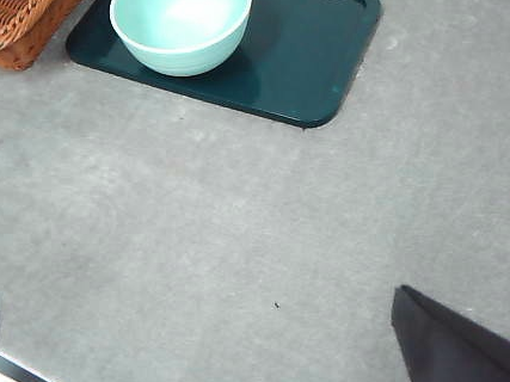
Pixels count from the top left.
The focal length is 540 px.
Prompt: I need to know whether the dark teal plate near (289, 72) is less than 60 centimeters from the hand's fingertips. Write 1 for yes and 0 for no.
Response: 1

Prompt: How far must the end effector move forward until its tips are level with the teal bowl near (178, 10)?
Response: 420 millimeters in the pointing direction.

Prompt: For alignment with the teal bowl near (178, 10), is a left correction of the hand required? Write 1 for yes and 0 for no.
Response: 1

